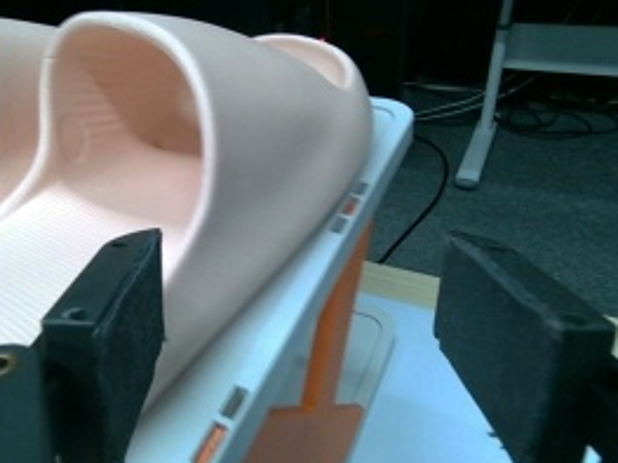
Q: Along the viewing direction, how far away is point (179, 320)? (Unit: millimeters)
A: 140 millimeters
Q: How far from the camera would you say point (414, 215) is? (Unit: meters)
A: 1.595 meters
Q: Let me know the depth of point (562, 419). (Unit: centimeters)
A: 7.4 centimeters
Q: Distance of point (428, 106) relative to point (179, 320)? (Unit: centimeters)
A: 209.3 centimeters
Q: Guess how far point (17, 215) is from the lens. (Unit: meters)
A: 0.167 meters
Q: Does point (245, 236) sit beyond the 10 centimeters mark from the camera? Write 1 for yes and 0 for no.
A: 1
